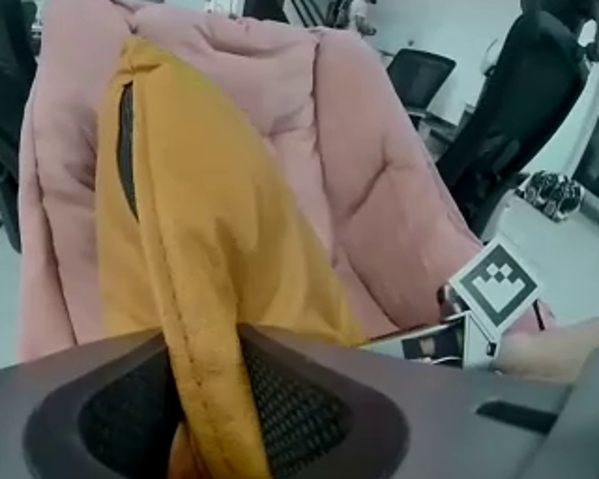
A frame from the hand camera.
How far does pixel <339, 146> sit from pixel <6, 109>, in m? about 0.602m
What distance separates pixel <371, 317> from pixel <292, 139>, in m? about 0.349m
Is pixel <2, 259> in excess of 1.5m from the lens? no
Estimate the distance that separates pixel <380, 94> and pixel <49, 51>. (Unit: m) about 0.567m
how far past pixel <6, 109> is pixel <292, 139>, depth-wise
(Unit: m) about 0.270m
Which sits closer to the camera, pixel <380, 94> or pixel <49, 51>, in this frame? pixel <49, 51>
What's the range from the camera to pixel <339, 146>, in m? about 0.548m
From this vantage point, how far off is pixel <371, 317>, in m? about 0.520m
